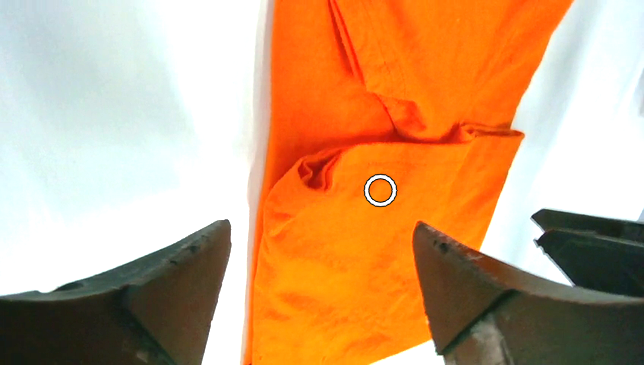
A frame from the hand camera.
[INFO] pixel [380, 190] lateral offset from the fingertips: 4 cm right
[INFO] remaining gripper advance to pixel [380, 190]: 5 cm
